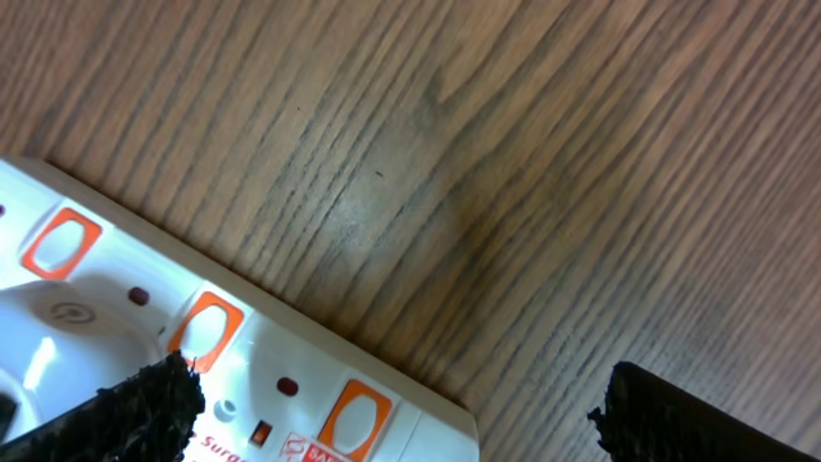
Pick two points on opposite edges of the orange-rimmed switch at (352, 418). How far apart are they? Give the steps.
True span ~ 1.5 cm
Endpoints: (334, 408), (377, 433)
Span in pixels = sqrt((377 - 334)**2 + (433 - 408)**2) = 50 px
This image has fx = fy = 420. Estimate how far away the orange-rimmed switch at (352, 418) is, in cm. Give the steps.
Depth = focal length * true span / span in pixels = 420 * 1.5 / 50 = 12.6 cm
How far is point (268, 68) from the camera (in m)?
0.15
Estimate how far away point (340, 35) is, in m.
0.14
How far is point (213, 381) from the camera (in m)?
0.13
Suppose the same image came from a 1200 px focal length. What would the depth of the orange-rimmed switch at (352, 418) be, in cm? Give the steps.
Depth = focal length * true span / span in pixels = 1200 * 1.5 / 50 = 36.0 cm
